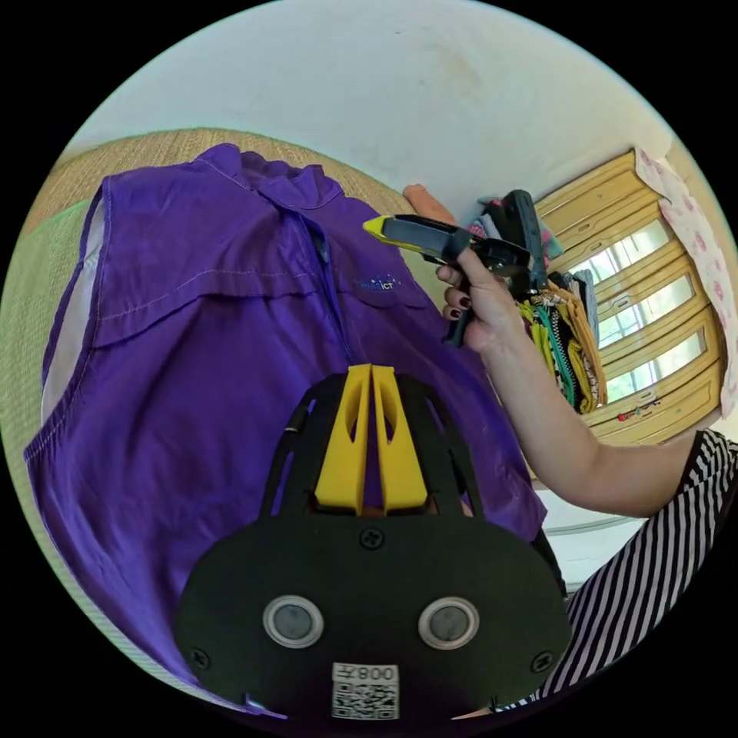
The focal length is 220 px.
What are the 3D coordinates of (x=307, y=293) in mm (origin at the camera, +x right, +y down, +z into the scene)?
(-63, -78, 189)

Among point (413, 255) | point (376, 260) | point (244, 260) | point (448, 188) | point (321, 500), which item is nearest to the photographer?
point (321, 500)

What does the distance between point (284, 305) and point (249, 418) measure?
98 millimetres

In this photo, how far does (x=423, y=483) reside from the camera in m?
0.066

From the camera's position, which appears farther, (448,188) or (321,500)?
(448,188)

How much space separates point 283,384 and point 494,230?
128.1 cm

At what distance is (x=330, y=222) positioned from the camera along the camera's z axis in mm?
279

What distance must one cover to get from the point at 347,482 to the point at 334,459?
0.010 metres

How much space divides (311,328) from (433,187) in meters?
0.989

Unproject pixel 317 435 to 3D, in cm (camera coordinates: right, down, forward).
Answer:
(-2.2, 2.3, 8.2)

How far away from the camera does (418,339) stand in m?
0.326

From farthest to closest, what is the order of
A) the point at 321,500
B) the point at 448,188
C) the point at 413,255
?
the point at 448,188, the point at 413,255, the point at 321,500

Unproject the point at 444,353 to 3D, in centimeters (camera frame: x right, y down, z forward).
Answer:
(12.0, -3.9, 35.1)

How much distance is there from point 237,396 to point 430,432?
0.123 m

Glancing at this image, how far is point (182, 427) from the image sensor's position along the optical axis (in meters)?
0.097

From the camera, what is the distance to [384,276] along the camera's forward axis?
1.061 feet

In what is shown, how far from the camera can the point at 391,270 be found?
34.7 centimetres

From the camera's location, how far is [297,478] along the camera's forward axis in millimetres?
66

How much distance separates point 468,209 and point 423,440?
4.327 feet

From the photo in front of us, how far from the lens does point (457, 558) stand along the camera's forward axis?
0.134 ft

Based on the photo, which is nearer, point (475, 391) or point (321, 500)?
point (321, 500)

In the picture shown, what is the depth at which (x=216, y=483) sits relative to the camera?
0.329 feet

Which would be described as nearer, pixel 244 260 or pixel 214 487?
pixel 214 487
